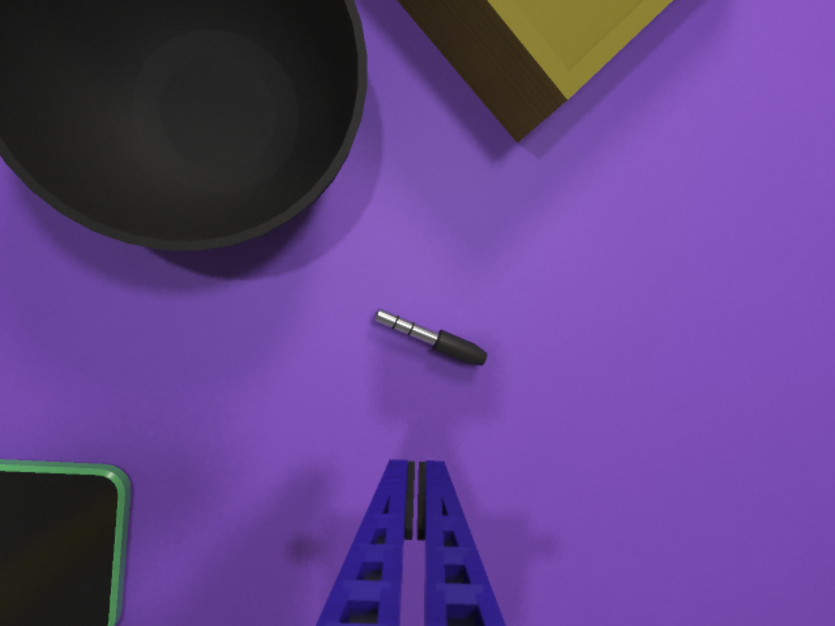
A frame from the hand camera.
wrist camera: gripper needs up or down to point at the bowl at (180,112)?
up

wrist camera: gripper needs up or down to point at pixel (679,222)?
up

wrist camera: gripper needs up or down to point at pixel (795,198)?
up

What lateral correction lines the TCP up with pixel (795,198) (mm)?
right by 188

